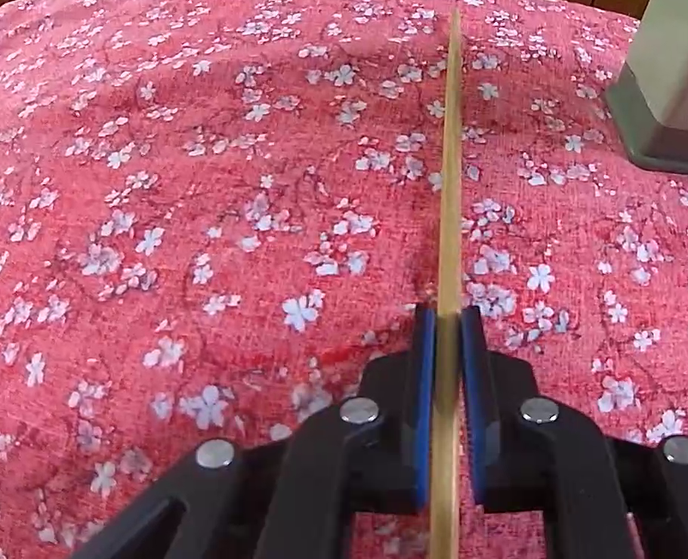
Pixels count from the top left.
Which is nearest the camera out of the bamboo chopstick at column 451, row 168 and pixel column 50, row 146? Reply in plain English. Weighing the bamboo chopstick at column 451, row 168 against pixel column 50, row 146 for camera distance, the nearer is the bamboo chopstick at column 451, row 168.
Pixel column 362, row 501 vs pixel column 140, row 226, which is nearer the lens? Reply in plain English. From the camera's viewpoint, the closer of pixel column 362, row 501 and pixel column 140, row 226 is pixel column 362, row 501.
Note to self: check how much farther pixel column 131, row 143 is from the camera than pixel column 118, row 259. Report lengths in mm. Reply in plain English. Measured from the camera, pixel column 131, row 143 sits behind pixel column 118, row 259 by 28 millimetres.
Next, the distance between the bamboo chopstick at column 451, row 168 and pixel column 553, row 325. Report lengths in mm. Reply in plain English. The direct distance between the bamboo chopstick at column 451, row 168 and pixel column 553, row 325 works out to 63 millimetres.
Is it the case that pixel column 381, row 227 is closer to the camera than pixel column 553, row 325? No.
